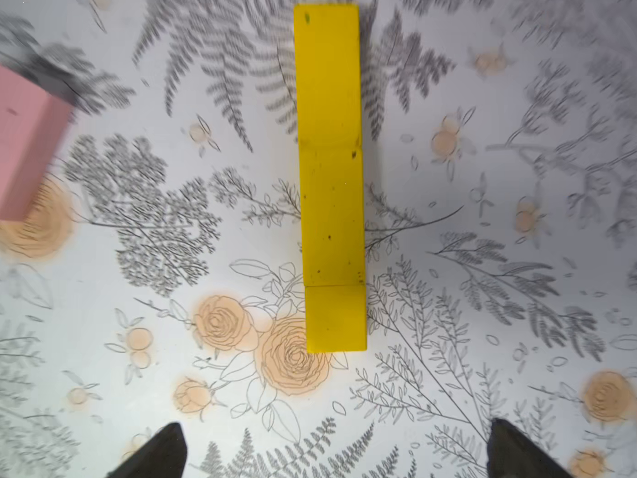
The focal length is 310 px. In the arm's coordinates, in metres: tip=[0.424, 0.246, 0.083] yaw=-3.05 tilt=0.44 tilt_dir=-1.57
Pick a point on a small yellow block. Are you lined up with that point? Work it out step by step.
Small yellow block: pixel (334, 304)
Spot straight below the gripper: (329, 362)
Offset right in the image ≈ 0.002 m
Offset up in the image ≈ 0.032 m
Image right, in the arm's axes = (cos(yaw), sin(yaw)) = (cos(-3.05), sin(-3.05)) = (-0.996, -0.091)
Image up, in the arm's axes = (-sin(yaw), cos(yaw)) = (0.091, -0.996)
Move = offset right × image right + offset up × image up = 0.002 × (-0.996, -0.091) + 0.032 × (0.091, -0.996) = (0.001, -0.032) m
New position = tip + move = (0.424, 0.246) + (0.001, -0.032) = (0.425, 0.214) m
Distance to move = √(0.001² + (-0.032)²) = 0.032 m
Lined up (within 0.02 m)? 0.032 ≥ 0.02, so no
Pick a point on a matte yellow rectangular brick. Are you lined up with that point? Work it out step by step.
Matte yellow rectangular brick: pixel (325, 23)
Spot straight below the gripper: (329, 362)
Offset right in the image ≈ -0.004 m
Offset up in the image ≈ 0.152 m
Image right, in the arm's axes = (cos(yaw), sin(yaw)) = (cos(-3.05), sin(-3.05)) = (-0.996, -0.091)
Image up, in the arm's axes = (-sin(yaw), cos(yaw)) = (0.091, -0.996)
Move = offset right × image right + offset up × image up = -0.004 × (-0.996, -0.091) + 0.152 × (0.091, -0.996) = (0.018, -0.151) m
New position = tip + move = (0.424, 0.246) + (0.018, -0.151) = (0.442, 0.095) m
Distance to move = √(0.018² + (-0.151)²) = 0.152 m
Lined up (within 0.02 m)? 0.152 ≥ 0.02, so no
